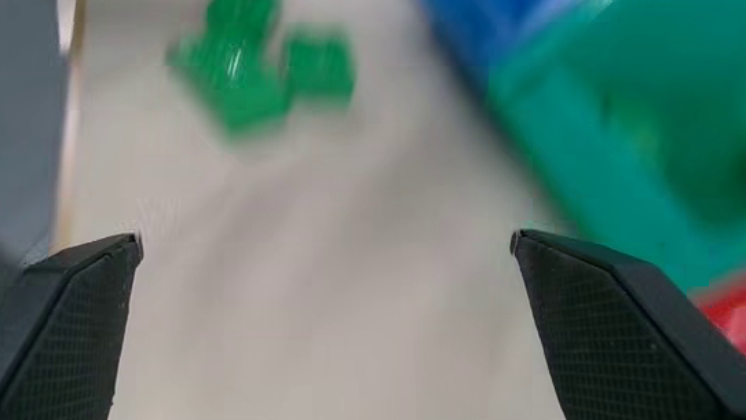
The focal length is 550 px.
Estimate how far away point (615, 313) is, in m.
0.072
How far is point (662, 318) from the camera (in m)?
0.066
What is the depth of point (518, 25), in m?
0.233
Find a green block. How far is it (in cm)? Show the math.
Position in the image: (317, 58)
Edges: (283, 61), (353, 68)
Span in pixels = √((353 - 283)² + (68 - 61)²) = 70 px
Actual span ≈ 3.3 cm
Depth = focal length · actual span / span in pixels = 550 · 3.3 / 70 = 25.9 cm
